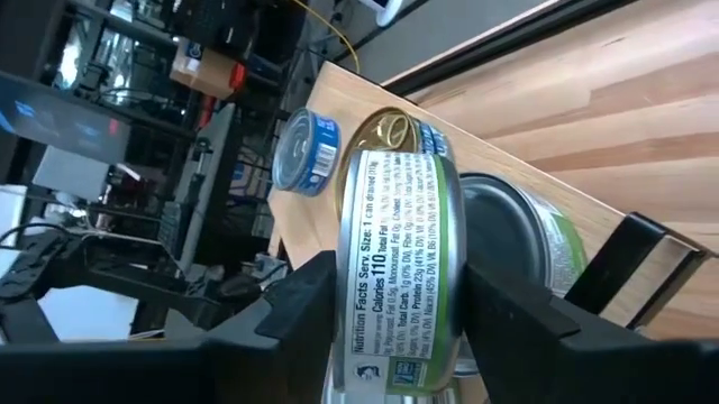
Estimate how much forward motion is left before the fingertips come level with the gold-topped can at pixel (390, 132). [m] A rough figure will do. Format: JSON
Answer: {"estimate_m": 0.14}
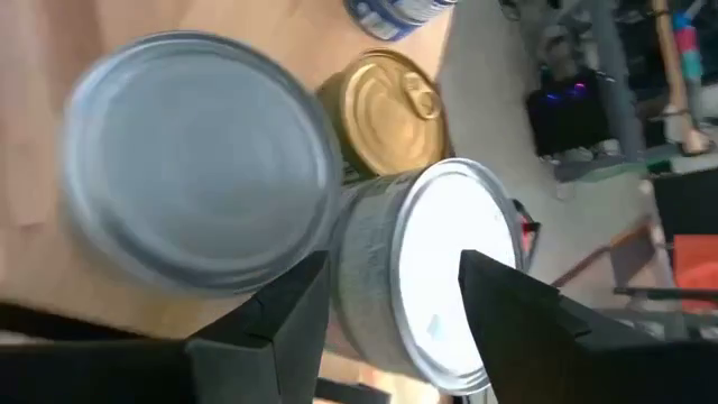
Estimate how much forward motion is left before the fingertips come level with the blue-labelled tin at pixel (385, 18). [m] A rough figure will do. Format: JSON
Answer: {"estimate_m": 0.23}
